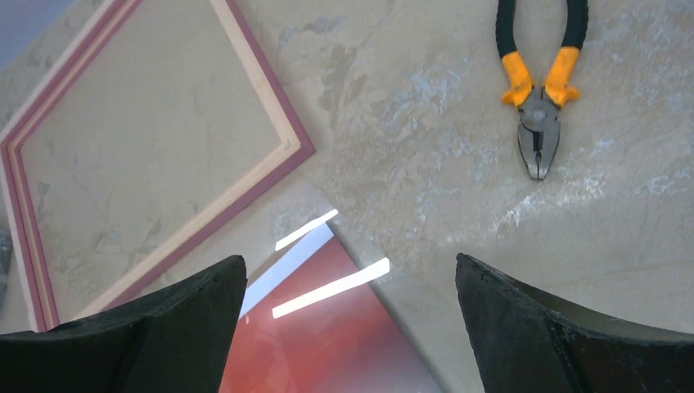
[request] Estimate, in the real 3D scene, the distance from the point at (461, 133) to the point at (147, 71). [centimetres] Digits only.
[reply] 37.2
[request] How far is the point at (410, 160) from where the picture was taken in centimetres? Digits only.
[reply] 27.1
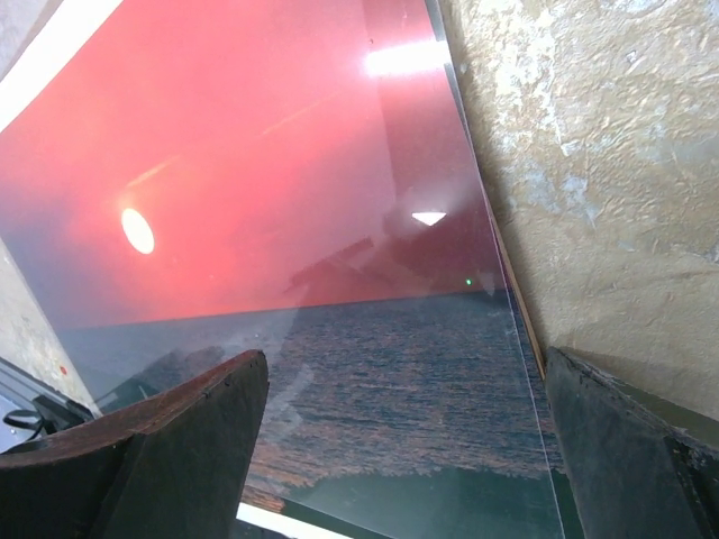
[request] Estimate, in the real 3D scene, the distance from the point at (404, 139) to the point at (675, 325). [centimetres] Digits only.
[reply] 9.0
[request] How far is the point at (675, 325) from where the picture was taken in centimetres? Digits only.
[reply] 11.9
